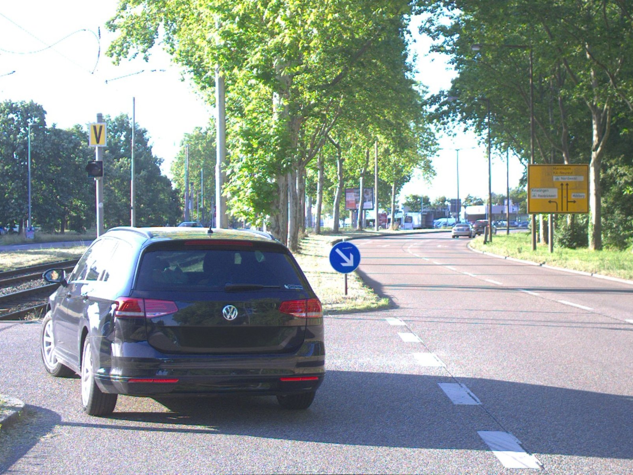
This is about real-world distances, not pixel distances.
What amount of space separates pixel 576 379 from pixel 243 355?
5.16 meters

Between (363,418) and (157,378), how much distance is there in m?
1.87

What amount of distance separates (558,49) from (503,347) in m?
47.4

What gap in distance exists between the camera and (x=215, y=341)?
950 centimetres

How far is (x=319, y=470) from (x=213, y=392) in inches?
51.2

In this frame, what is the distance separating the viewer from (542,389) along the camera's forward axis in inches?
502

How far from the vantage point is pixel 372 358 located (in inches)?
606

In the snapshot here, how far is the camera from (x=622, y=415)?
36.3ft

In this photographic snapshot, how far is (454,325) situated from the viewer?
68.3 feet

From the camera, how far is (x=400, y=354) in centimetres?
1591

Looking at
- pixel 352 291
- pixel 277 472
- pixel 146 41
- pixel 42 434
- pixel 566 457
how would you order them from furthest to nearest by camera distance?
pixel 146 41
pixel 352 291
pixel 42 434
pixel 566 457
pixel 277 472

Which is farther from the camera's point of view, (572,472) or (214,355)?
(214,355)

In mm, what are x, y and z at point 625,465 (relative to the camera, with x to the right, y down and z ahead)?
(1982, 1449, 8687)

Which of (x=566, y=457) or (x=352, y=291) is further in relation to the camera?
(x=352, y=291)

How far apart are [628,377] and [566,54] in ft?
197

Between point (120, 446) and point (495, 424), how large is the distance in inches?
116

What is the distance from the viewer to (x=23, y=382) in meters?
12.8

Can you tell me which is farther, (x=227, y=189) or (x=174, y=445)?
(x=227, y=189)

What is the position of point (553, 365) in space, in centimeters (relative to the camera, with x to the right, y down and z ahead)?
(261, 140, 1493)

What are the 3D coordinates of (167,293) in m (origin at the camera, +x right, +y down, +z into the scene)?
(-1.04, 0.39, 9.43)

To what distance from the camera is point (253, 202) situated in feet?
116

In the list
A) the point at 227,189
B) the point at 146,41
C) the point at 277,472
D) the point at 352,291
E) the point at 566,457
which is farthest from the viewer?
the point at 146,41

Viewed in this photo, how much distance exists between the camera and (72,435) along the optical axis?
953 centimetres
